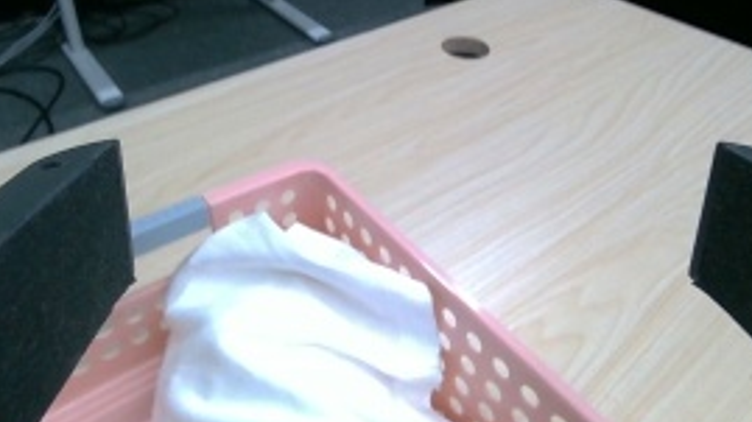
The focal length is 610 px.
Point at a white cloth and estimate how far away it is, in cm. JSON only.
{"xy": [303, 353], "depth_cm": 25.5}
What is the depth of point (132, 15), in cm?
230.4
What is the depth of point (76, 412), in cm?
29.2
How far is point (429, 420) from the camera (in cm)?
25.9
